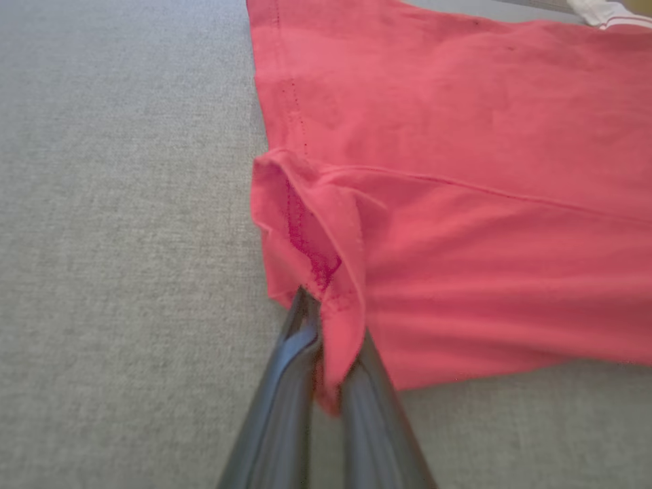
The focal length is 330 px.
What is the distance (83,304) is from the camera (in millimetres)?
105

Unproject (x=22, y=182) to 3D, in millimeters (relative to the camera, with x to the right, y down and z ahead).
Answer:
(-121, -25, 129)

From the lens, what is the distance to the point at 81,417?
3.53 inches

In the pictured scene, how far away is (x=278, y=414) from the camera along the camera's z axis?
0.060 metres

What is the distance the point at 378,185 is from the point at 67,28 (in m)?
0.231

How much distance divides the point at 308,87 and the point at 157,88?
7.7 centimetres

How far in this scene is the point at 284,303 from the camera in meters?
0.108

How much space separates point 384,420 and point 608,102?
23.4cm

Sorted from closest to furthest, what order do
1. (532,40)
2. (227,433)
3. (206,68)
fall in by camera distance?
(227,433), (206,68), (532,40)

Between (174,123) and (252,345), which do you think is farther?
(174,123)

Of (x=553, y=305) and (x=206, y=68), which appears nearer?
(x=553, y=305)

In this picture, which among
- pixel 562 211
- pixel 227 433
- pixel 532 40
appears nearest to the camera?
pixel 227 433

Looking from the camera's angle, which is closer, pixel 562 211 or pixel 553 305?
pixel 553 305

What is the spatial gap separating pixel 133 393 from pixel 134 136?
10.9 centimetres

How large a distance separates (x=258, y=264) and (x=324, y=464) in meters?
0.066

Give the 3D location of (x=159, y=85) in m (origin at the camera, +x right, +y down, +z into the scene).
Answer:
(-0.084, -0.081, 0.169)

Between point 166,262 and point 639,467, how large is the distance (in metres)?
0.173

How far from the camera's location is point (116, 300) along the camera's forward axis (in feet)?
0.351

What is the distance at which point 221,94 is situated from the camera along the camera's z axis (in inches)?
6.59

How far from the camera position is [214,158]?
14.2 centimetres

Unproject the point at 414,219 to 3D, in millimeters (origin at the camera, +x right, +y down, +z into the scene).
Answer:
(32, -9, 122)

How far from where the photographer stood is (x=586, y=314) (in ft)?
0.378

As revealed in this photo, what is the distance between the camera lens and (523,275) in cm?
11.8
